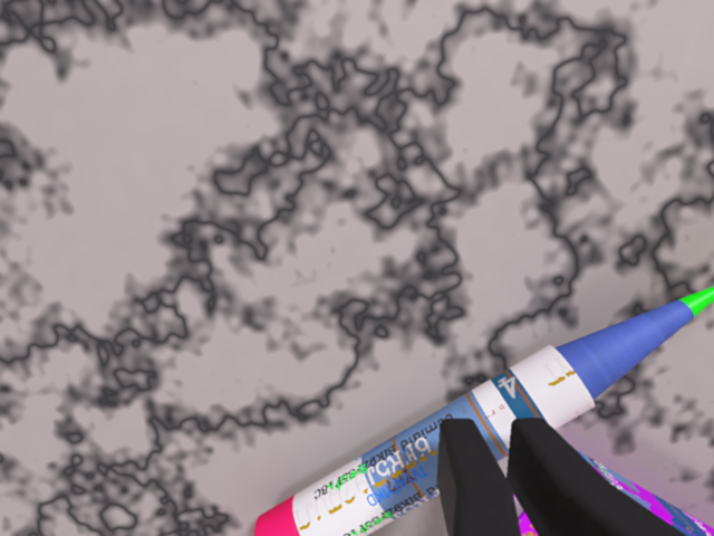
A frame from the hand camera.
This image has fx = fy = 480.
In this photo, of the spot at x=41, y=520 and the spot at x=55, y=57, the one closer to the camera is the spot at x=55, y=57.
Judging by eye, the marker at x=493, y=408 is 0.112 m from the camera.
The spot at x=55, y=57 and the marker at x=493, y=408 sit about 0.126 m from each other.
The estimated depth of the spot at x=334, y=427 from the camera is 0.127 m.
